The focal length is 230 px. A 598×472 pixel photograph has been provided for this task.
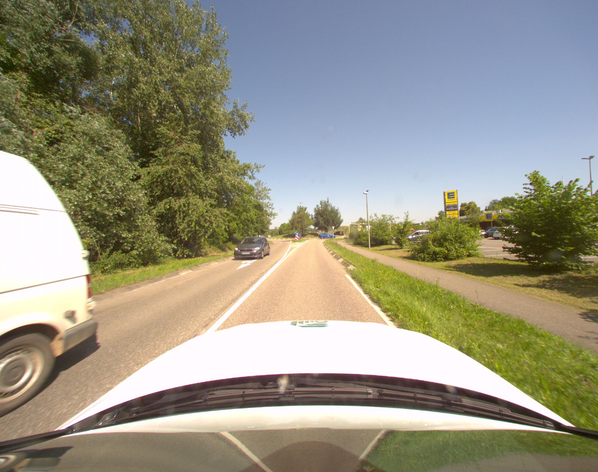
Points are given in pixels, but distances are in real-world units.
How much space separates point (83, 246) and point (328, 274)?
6.90 m

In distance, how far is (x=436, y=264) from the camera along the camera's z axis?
11.6 metres

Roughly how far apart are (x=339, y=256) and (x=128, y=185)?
11.4 m

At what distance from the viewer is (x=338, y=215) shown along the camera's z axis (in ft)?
238

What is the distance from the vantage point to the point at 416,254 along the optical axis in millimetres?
13536

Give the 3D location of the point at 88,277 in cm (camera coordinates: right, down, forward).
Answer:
(-255, 50, 288)

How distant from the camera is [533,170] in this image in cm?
747

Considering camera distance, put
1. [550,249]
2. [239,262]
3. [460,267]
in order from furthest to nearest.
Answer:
1. [239,262]
2. [460,267]
3. [550,249]

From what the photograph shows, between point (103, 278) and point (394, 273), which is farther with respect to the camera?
point (394, 273)

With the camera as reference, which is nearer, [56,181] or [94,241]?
[56,181]

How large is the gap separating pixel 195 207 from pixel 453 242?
15.4m

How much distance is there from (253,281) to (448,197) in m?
41.4

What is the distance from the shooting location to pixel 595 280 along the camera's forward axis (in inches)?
252

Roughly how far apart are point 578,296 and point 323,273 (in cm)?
696

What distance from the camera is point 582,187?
7.63 m

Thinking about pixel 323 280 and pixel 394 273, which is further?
pixel 394 273

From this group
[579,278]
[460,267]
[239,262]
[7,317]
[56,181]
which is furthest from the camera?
[239,262]

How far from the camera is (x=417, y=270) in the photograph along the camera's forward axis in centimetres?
970

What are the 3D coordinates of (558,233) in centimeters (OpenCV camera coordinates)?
(905, -9, 772)

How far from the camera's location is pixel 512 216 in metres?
8.93

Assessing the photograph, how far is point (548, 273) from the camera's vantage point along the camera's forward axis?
7786mm

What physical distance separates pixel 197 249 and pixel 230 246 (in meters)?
7.14

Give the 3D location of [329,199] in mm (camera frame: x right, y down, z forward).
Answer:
(9635, -11339, 72814)
